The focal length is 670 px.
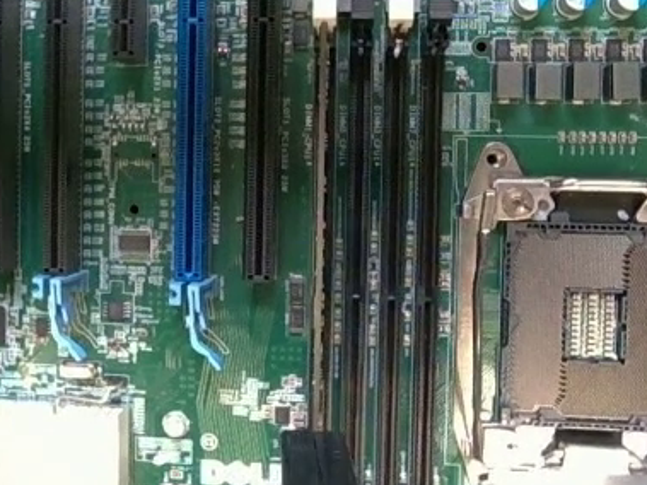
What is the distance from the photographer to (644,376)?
7.96 inches

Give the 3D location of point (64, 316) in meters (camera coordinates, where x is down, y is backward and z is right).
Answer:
(0.022, -0.193, -0.076)

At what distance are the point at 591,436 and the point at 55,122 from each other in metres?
0.182

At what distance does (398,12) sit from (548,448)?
0.426 ft

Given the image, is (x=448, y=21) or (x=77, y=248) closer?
(x=448, y=21)

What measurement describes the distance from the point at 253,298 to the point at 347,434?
0.160 ft

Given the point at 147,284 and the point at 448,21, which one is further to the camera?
the point at 147,284

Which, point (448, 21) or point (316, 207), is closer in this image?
point (448, 21)

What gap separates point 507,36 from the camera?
19.6cm

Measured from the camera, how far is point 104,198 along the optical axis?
0.203 m

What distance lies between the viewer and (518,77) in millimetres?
192

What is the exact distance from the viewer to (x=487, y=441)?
0.663 feet

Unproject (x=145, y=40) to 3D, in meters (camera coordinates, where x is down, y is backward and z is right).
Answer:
(-0.061, -0.196, -0.054)

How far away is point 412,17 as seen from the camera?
0.582 ft

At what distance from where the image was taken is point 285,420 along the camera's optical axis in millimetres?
206

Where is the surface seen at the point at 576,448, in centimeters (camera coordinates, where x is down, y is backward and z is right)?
(5.8, -20.2, 7.1)

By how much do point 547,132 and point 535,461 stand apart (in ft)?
0.309

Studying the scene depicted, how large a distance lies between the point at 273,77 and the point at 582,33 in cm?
8.9

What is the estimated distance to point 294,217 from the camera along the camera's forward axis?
20.2 centimetres

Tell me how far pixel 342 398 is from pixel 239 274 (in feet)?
0.157

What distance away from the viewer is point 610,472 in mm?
198
